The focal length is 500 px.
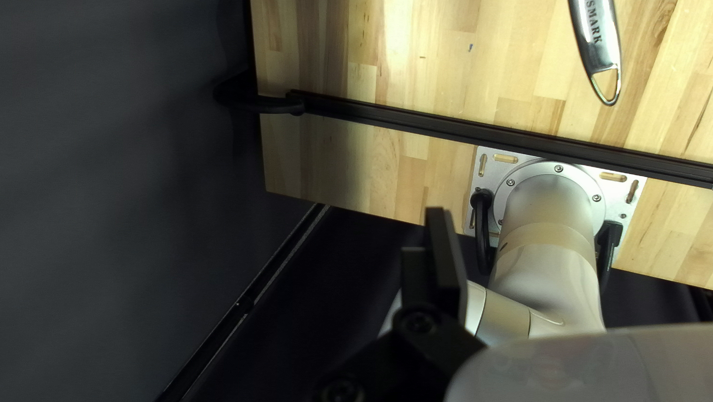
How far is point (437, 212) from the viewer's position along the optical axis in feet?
0.445

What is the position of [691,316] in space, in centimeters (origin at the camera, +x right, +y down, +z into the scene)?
(60.5, 20.7, 85.4)

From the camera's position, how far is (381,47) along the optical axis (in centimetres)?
56.2

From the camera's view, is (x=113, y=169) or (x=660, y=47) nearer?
(x=660, y=47)

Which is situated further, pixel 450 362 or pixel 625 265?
pixel 625 265

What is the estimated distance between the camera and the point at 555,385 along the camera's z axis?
0.067 metres

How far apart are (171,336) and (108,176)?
0.265 meters

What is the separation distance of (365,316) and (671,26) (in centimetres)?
63.4

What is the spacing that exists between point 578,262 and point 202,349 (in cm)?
59.8

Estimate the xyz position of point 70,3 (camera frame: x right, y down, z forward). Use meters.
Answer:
(-0.251, -0.173, 0.465)

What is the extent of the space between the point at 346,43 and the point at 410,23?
7.9 cm

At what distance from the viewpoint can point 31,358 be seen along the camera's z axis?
19.16 inches

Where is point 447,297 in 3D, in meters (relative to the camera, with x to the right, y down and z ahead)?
(0.020, 0.021, 0.106)

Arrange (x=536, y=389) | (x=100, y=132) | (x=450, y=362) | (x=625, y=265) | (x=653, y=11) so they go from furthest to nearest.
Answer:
1. (x=625, y=265)
2. (x=100, y=132)
3. (x=653, y=11)
4. (x=450, y=362)
5. (x=536, y=389)

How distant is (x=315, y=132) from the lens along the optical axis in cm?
64.5

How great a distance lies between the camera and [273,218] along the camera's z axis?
941 mm

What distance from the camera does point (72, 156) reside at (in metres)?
0.495

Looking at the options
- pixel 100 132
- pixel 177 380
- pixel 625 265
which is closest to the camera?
pixel 100 132

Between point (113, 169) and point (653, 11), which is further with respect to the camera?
point (113, 169)

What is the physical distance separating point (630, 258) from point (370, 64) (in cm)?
38.4

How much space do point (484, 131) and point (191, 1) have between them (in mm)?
376

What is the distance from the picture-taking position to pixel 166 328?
0.685 metres

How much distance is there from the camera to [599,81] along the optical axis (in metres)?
0.500
